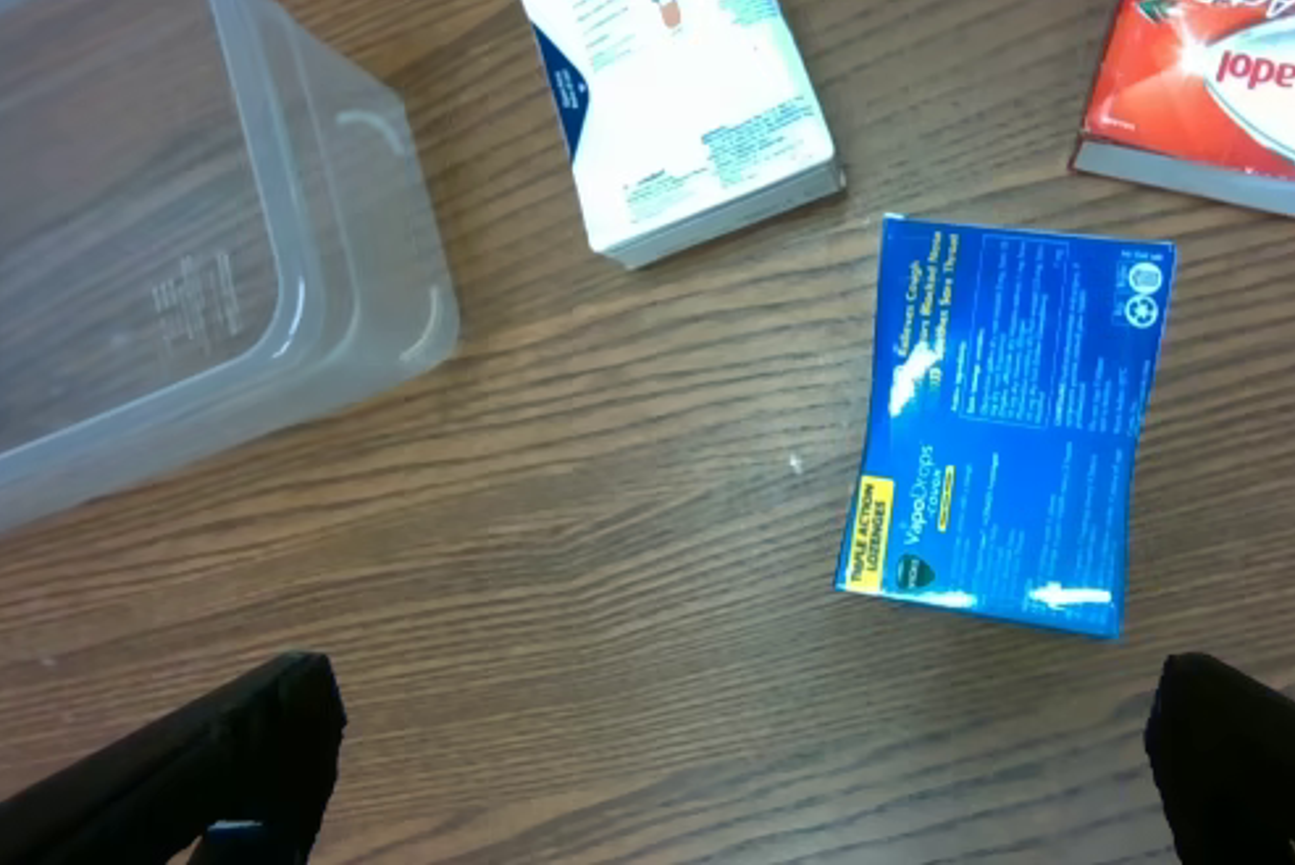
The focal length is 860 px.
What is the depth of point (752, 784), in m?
0.28
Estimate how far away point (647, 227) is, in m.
0.26
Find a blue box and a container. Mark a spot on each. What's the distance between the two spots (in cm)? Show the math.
Blue box: pixel (1023, 311), depth ~ 23.9 cm
Container: pixel (177, 287), depth ~ 34.1 cm
Difference across the image ~ 30.6 cm
Depth difference = 34.1 - 23.9 = 10.2 cm
Distance = sqrt(difference across the image**2 + depth difference**2) = sqrt(30.6**2 + 10.2**2) = 32.3 cm
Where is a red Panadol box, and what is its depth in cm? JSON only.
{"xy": [1256, 11], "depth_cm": 23.1}
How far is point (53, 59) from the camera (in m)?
0.26
